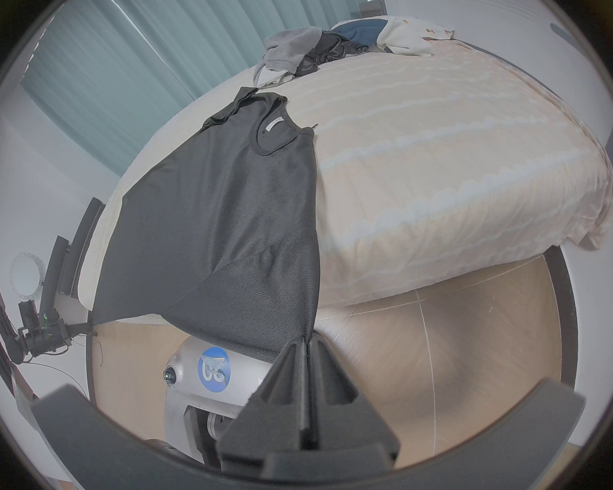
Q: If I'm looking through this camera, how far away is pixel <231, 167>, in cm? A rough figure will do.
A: 21 cm
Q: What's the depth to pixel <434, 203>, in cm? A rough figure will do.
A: 12 cm
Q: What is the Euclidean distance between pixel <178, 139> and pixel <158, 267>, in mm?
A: 519 mm
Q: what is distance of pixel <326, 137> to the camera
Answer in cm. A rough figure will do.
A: 19 cm
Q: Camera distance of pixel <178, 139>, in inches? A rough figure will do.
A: 18 in
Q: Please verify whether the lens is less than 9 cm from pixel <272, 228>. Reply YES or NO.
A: NO
